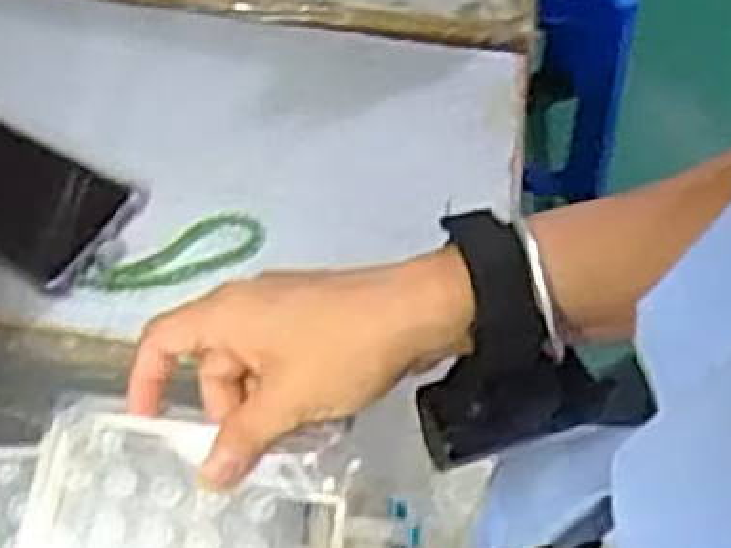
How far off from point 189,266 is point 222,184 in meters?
0.068

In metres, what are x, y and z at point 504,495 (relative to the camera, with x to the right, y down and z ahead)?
(0.062, 0.098, 0.543)

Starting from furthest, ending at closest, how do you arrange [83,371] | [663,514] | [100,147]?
1. [100,147]
2. [83,371]
3. [663,514]

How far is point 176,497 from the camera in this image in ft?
1.578

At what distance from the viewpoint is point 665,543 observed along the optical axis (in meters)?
0.269

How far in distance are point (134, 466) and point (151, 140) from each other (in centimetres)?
25.7

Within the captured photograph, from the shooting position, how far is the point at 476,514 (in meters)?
0.571

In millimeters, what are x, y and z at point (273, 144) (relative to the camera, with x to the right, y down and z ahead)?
(-55, -77, 700)

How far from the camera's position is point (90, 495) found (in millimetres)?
483

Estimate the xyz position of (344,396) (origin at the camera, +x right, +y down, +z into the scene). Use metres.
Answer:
(-0.008, 0.046, 0.455)

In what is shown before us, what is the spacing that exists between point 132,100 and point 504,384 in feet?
1.109

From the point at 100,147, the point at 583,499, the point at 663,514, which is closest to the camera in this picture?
the point at 663,514

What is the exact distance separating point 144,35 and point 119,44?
18 millimetres

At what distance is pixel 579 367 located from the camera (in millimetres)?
463

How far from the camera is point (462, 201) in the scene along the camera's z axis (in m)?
0.691

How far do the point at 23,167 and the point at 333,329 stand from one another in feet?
0.944

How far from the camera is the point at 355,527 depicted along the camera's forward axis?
480 mm

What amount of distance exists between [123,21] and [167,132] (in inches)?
3.69

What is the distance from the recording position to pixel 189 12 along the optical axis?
0.744m

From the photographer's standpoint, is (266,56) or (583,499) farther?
(266,56)

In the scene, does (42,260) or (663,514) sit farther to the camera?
(42,260)

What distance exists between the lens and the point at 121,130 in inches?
26.95

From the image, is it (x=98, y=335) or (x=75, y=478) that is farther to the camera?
(x=98, y=335)
